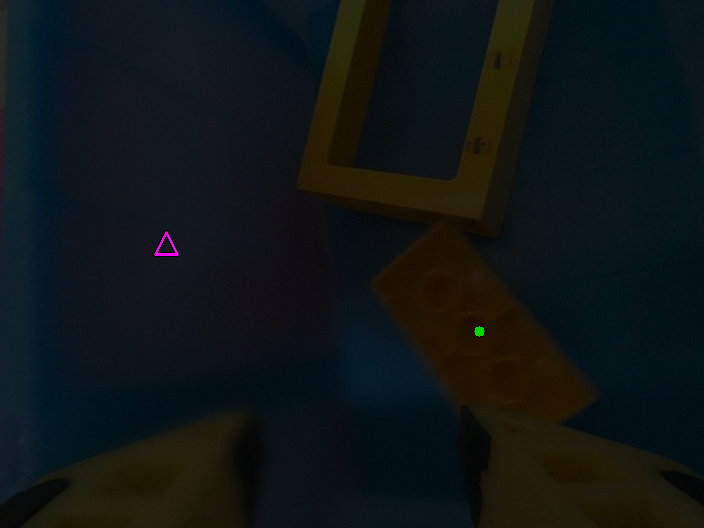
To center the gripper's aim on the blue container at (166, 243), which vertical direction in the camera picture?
Up.
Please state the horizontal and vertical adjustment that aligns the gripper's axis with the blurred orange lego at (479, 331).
Right: 0.035 meters; up: 0.000 meters.
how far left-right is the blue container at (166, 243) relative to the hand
Left: 0.048 meters.
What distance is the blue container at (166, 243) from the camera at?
0.107 meters.
